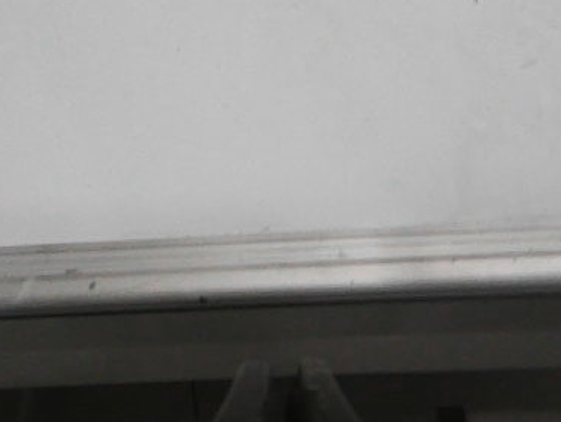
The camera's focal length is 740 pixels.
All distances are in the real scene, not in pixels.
- the point at [499, 17] / the point at [463, 141] distance: 4 cm
- distance from camera to the point at [120, 322]: 23 cm
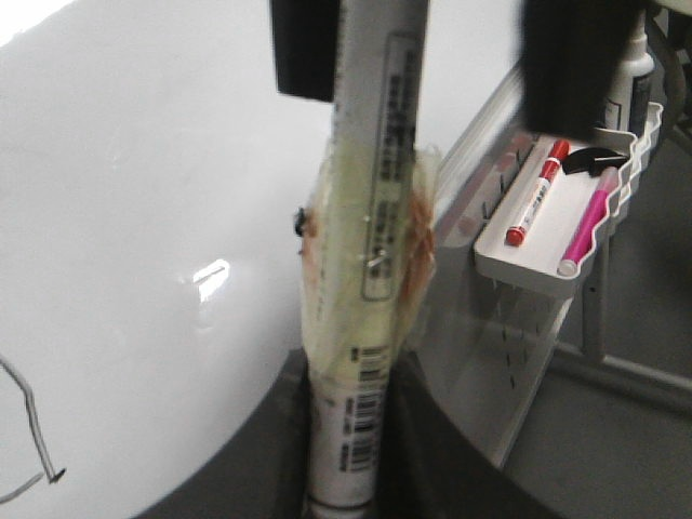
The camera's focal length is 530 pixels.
- the point at [306, 418] / the point at [662, 356] distance: 121 cm
- distance from camera to the point at [27, 297]: 19 cm
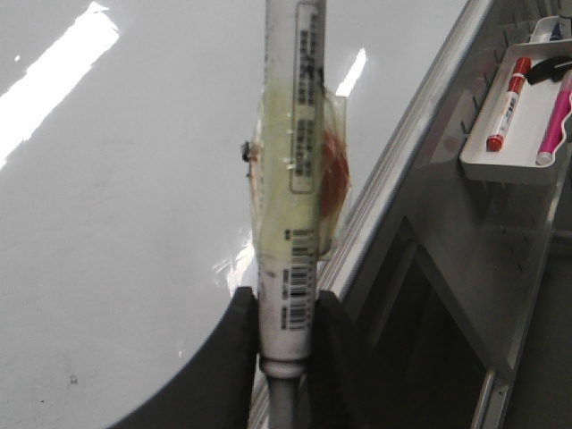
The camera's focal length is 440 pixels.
- the point at [182, 333] / the point at [13, 368] distance: 7 cm
- distance from camera to the point at [96, 374]: 20 cm
